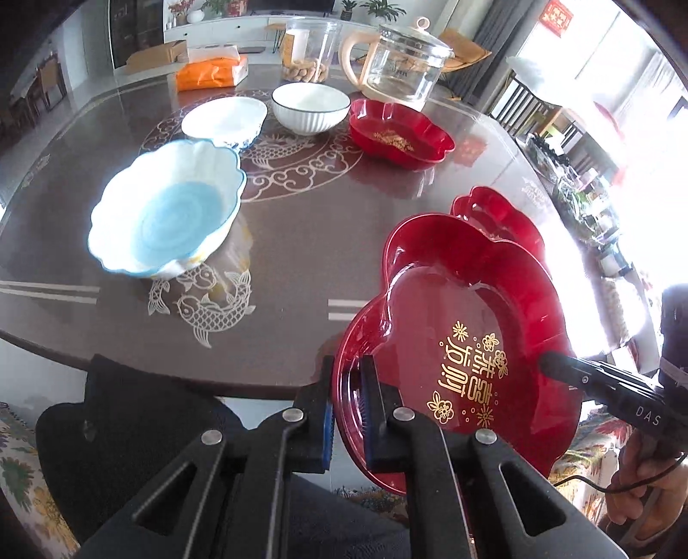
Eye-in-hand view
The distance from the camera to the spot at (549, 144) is 607 millimeters.
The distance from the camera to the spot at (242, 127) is 289 millimeters.
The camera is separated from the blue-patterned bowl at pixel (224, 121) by 281 millimeters.
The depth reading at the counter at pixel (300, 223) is 272 millimeters.
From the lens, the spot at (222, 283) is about 228 millimeters away.
